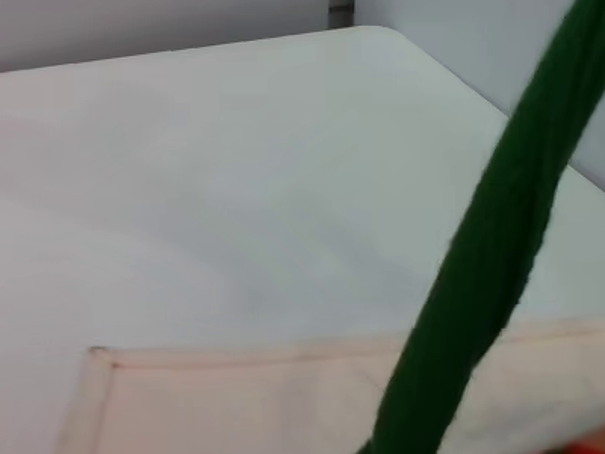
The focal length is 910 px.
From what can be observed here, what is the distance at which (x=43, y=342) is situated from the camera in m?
0.457

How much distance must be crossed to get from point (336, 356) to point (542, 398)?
0.328 feet

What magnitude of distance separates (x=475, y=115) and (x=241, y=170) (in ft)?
0.607

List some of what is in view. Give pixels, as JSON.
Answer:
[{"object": "strap", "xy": [516, 214]}]

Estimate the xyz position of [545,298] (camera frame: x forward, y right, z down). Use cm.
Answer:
(48.4, 13.0, 3.9)

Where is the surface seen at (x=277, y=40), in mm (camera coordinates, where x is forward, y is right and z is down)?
(764, -21, -156)

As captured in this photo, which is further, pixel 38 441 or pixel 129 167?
pixel 129 167

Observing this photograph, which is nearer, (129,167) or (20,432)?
(20,432)

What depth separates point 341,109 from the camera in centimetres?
66.1

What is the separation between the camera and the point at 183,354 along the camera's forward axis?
445mm

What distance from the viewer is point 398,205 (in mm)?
558

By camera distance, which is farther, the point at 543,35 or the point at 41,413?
the point at 543,35

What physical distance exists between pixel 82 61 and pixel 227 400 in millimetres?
436

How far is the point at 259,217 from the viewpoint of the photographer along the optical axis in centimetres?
54.5

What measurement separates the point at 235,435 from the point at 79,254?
0.165 m

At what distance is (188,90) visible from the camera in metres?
0.683

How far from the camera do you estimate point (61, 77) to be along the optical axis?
69.7cm

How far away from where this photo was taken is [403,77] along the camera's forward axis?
2.322ft
